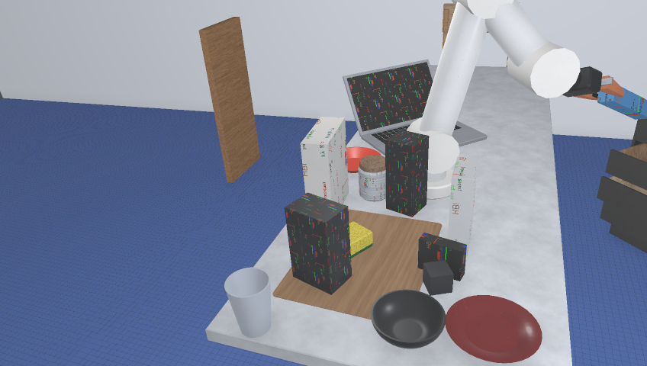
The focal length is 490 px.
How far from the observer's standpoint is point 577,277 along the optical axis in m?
1.954

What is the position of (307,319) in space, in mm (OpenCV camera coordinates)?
(-29, 243, 861)

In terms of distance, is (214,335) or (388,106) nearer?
(214,335)

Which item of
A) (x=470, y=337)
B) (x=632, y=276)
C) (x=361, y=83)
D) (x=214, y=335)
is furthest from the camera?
(x=632, y=276)

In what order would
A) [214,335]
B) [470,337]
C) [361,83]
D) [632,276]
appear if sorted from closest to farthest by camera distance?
[470,337], [214,335], [361,83], [632,276]

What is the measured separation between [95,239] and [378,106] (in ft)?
5.530

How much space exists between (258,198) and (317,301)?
184.2 cm

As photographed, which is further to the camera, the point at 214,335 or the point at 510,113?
the point at 510,113

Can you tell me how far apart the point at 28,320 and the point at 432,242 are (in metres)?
1.800

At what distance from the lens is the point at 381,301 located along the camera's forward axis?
84.2 cm

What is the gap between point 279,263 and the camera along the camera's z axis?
1.010m

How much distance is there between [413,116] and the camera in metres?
1.606

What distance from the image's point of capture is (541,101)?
5.662 ft

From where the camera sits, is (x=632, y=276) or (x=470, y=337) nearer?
(x=470, y=337)

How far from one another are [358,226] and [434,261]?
18.4cm

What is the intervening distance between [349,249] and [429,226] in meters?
0.254

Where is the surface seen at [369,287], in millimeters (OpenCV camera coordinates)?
(88, 199, 923)

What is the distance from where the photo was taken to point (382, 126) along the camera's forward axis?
5.139ft

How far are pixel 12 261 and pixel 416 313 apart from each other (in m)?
2.230

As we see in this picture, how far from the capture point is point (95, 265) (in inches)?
88.90

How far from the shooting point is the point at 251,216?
8.329 feet

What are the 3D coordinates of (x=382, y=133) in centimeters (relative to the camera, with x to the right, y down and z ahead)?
(18.7, -15.6, 153.5)

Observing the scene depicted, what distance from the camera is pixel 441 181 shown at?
119.3cm
